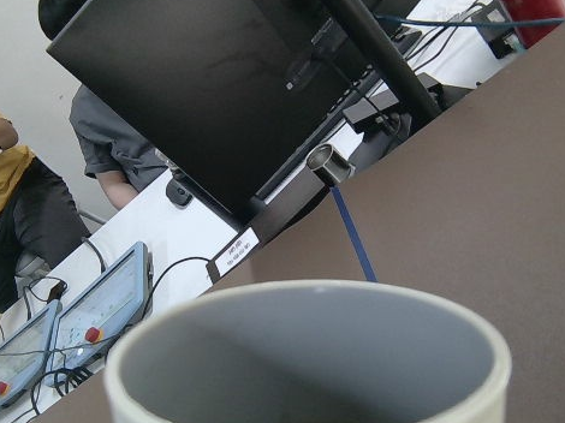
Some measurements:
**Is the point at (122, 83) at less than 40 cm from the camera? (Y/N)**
N

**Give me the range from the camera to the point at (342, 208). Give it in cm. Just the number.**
67.8

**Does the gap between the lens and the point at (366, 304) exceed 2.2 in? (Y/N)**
Y

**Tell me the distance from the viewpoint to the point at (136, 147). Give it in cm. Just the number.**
163.6

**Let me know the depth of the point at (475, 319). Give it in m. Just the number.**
0.122

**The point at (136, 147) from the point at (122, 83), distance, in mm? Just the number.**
1023

